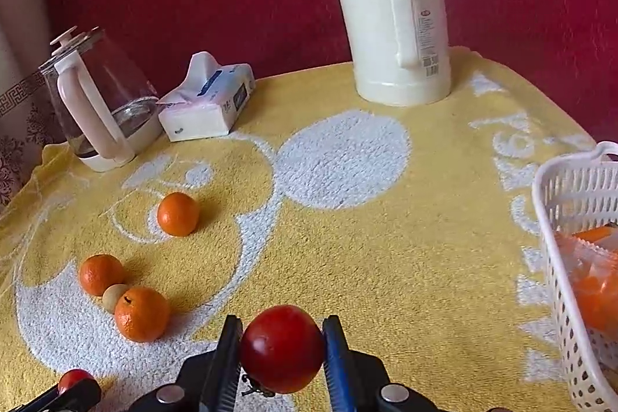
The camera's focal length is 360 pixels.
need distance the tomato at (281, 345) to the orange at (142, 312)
Best guess: 0.154m.
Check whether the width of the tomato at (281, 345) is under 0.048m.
yep
